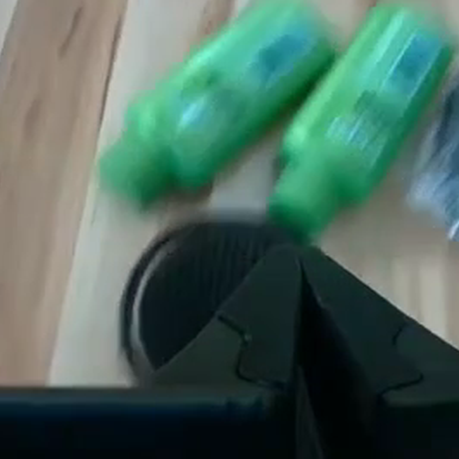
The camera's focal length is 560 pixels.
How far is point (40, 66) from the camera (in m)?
0.22
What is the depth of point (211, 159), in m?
0.19
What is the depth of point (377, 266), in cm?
20.6
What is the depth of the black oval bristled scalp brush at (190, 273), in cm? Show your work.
Actual span: about 6.0 cm
Endpoints: (120, 338), (249, 220)
Span in the image = sqrt((249 - 120)^2 + (338 - 220)^2) = 175 px
Distance from the camera = focal length * actual span / span in the image = 560 * 6.0 / 175 = 19.2 cm
